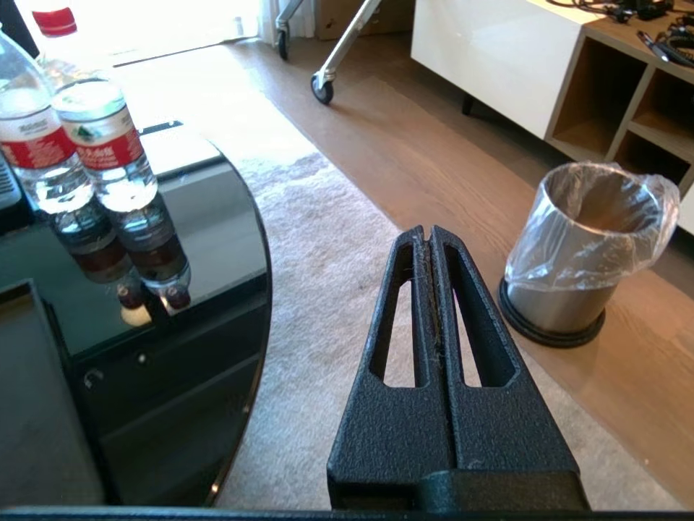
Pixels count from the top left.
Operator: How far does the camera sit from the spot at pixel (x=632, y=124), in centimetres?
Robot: 100.6 cm, roughly.
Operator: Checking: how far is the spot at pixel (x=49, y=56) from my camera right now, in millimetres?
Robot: Its depth is about 443 mm.
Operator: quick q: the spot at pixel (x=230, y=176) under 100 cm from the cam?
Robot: Yes.
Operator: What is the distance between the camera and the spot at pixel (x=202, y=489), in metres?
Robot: It's 0.335 m away.
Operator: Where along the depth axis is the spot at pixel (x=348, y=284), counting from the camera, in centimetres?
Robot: I'd say 104.1 cm.
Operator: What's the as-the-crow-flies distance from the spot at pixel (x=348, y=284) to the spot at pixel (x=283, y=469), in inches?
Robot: They're about 16.1 in apart.
